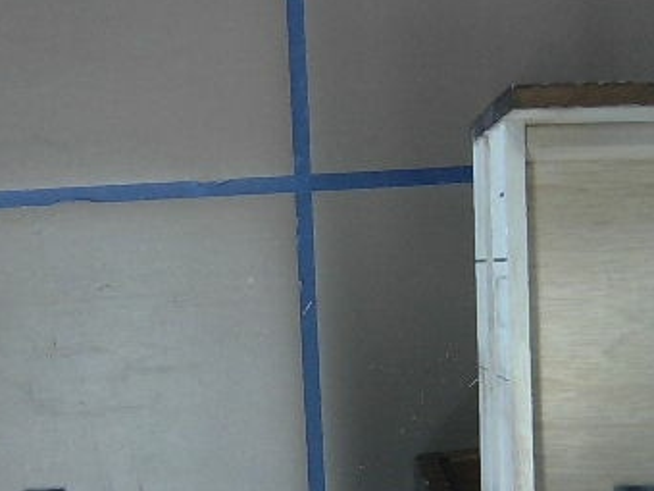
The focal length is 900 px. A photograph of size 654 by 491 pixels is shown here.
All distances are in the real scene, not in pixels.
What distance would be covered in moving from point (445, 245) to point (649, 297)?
0.460ft

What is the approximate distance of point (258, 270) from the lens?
525 mm

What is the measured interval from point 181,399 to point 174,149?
14.8 centimetres

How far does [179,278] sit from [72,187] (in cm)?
8.2

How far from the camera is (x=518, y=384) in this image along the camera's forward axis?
14.53 inches

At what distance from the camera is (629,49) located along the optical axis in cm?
52.7

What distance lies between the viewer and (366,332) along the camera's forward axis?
0.530m

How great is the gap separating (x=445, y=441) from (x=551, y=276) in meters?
0.163

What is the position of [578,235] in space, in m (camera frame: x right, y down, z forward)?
(0.113, -0.004, 0.415)

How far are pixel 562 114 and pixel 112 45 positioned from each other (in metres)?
0.277

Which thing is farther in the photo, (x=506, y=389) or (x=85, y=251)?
(x=85, y=251)

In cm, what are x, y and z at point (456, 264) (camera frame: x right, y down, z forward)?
(7.5, 1.1, 53.0)

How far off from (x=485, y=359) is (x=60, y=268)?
257 mm

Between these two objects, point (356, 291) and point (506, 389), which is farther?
point (356, 291)

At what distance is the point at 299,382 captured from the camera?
1.739 ft

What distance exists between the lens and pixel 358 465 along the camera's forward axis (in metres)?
0.534

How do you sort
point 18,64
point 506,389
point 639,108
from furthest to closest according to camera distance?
1. point 18,64
2. point 506,389
3. point 639,108

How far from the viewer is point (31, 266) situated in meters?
0.520

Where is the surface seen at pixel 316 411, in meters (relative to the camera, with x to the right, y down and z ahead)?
(-0.006, 0.098, 0.532)

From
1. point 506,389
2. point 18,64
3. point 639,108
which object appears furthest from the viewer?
point 18,64

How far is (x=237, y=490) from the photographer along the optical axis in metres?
0.532

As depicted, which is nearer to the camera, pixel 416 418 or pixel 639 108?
pixel 639 108

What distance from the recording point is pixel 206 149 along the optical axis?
0.520 metres
